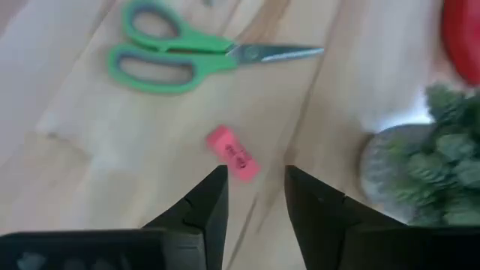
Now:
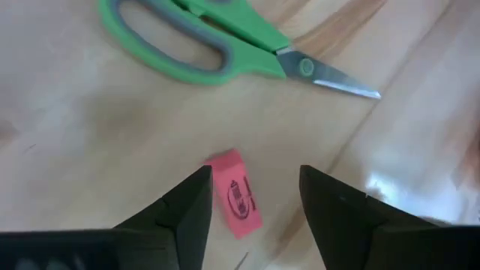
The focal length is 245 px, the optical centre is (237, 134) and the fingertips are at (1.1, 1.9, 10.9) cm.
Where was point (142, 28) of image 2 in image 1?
[136, 71]
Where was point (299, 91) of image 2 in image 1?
[254, 70]
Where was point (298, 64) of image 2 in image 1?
[245, 53]
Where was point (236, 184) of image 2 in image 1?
[230, 147]
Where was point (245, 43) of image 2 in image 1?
[202, 55]
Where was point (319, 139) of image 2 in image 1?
[285, 96]
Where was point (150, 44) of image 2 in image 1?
[144, 79]
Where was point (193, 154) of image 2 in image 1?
[192, 136]
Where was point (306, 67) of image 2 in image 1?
[252, 53]
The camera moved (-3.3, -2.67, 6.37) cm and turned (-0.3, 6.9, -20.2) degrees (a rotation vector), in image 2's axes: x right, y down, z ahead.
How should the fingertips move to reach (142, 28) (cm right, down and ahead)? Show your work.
Same point in image 1: (136, 71)
Lens distortion: small
Corrected for the turn = (136, 71) rotated by (0.3, -6.9, 20.2) degrees = (131, 28)
Parallax in x = 131 - 142 = -11 px
Pixels from centre = 131 - 237 = -106 px
Depth = (focal length × move right - pixels from centre × move ahead) / parallax = (245 × (-3.3) - (-106) × 6.37) / (-11) = (-808.5 - (-675.22)) / (-11) = -133.28 / (-11) = 12.1 cm
Right of the camera = (x - centre x) × depth / focal length = (142 - 237) × 12.1 / 245 = -4.7 cm
Down from the camera = (y - centre y) × depth / focal length = (28 - 134) × 12.1 / 245 = -5.2 cm
From the fingertips = (right, down, depth) - fingertips = (-4.7, -5.2, 12.1) - (1.1, 1.9, 10.9) = (-5.8, -7.1, 1.2) cm
Would closing now pinch that exact spot? no
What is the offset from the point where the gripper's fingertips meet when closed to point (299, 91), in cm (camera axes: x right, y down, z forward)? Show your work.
Same point in image 1: (254, 70)
Lens distortion: small
Corrected for the turn = (254, 70) rotated by (0.3, -6.9, 20.2) degrees = (246, 74)
Parallax in x = 246 - 299 = -53 px
Pixels from centre = 246 - 237 = 9 px
Depth = (focal length × move right - pixels from centre × move ahead) / parallax = (245 × (-3.3) - 9 × 6.37) / (-53) = (-808.5 - 57.33) / (-53) = -865.83 / (-53) = 16.3 cm
Right of the camera = (x - centre x) × depth / focal length = (299 - 237) × 16.3 / 245 = 4.1 cm
Down from the camera = (y - centre y) × depth / focal length = (91 - 134) × 16.3 / 245 = -2.9 cm
From the fingertips = (right, down, depth) - fingertips = (4.1, -2.9, 16.3) - (1.1, 1.9, 10.9) = (3.0, -4.8, 5.4) cm
Would closing now pinch that exact spot? no
